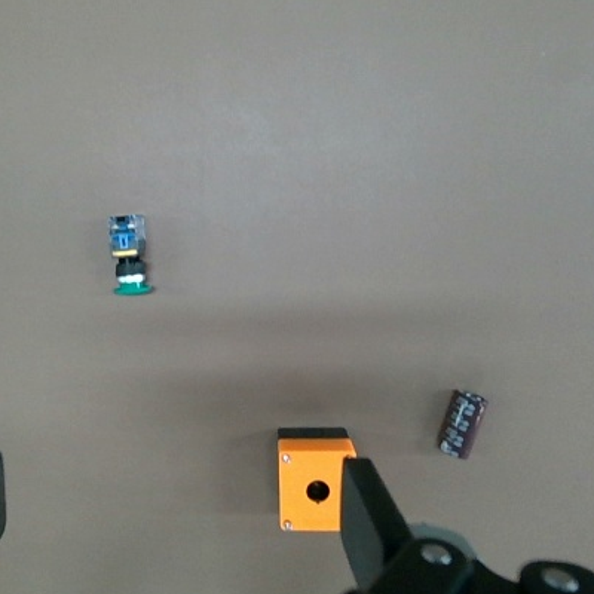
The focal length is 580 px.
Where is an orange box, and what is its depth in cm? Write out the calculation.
Location: (312, 453)
Edge pixels: (317, 428), (317, 530)
Apparent size = 530 − 428 = 102 px
Actual size ≈ 9.7 cm
Depth = focal length × actual size ÷ apparent size = 580 × 9.7 ÷ 102 = 55.2 cm
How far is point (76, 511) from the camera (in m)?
0.624
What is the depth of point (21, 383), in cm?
61.7
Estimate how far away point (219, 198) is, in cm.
58.3
